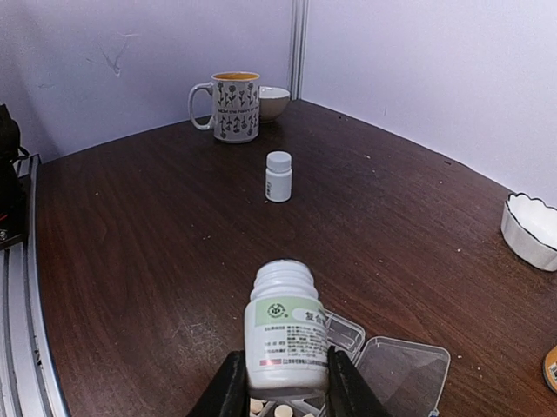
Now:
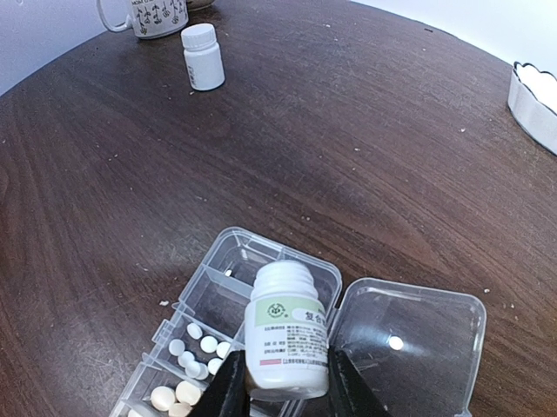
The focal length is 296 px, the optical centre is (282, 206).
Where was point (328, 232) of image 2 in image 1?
[357, 311]
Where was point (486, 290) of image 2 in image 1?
[459, 356]
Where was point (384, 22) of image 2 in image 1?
[412, 155]
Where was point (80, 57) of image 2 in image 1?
[163, 141]
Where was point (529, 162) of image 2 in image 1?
[509, 273]
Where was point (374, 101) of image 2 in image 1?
[396, 226]
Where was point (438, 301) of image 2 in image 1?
[424, 359]
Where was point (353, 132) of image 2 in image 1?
[379, 249]
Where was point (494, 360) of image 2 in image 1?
[462, 400]
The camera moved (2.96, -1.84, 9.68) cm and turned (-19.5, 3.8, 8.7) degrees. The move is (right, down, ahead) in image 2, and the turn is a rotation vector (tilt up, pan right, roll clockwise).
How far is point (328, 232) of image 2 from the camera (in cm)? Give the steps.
Match in image 1: (357, 311)
Lens distortion: too large to triangulate
Depth by eye ≈ 16.7 cm
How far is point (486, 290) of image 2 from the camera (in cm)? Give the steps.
Match in image 1: (459, 356)
Lens distortion: too large to triangulate
Depth by eye ≈ 14.0 cm
